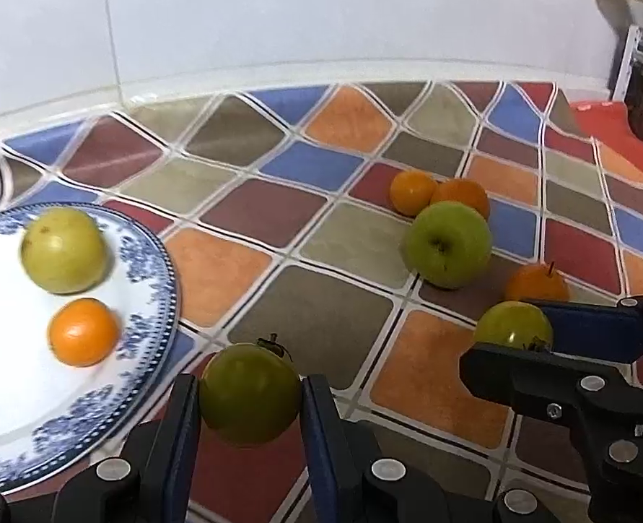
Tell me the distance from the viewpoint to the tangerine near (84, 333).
Depth: 17.9 centimetres.
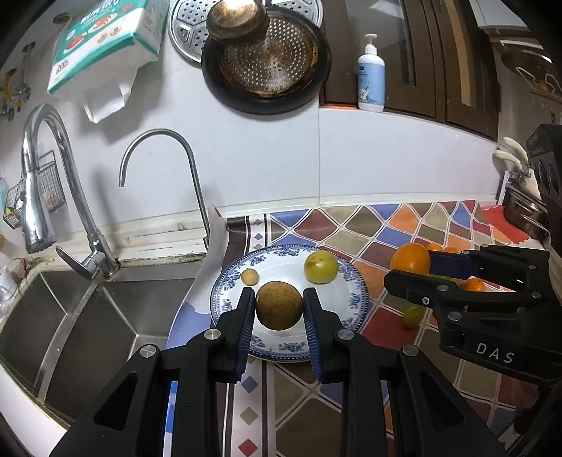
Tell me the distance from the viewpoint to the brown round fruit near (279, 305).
Depth: 10.4 centimetres.
